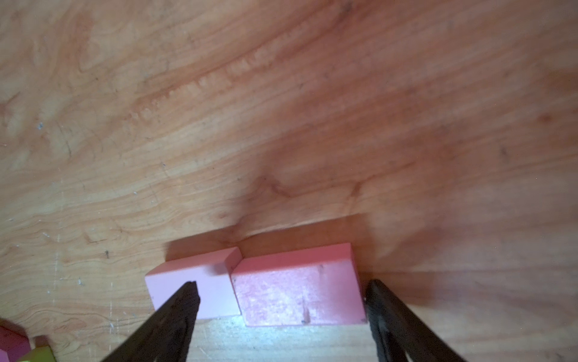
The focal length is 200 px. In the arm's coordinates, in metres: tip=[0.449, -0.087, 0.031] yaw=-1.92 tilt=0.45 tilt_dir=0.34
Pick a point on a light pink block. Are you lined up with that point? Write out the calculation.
Light pink block: at (293, 288)
Where the gripper would land: (284, 293)
Error right in the picture ≈ 0.004 m
Error up in the picture ≈ 0.004 m
Picture right, in the arm's axes = (cos(yaw), sin(yaw)) = (cos(-1.92), sin(-1.92)) = (-0.342, -0.940)
Picture up, in the arm's axes = (-sin(yaw), cos(yaw)) = (0.940, -0.342)
Move = error right × picture right + error up × picture up = 0.004 × (-0.342, -0.940) + 0.004 × (0.940, -0.342) = (0.002, -0.005) m
New position = tip + move = (0.449, -0.087) + (0.002, -0.005) = (0.451, -0.092) m
Length of the move = √(0.002² + (-0.005)²) = 0.005 m
Lined up (within 0.02 m)? 0.005 < 0.02, so yes
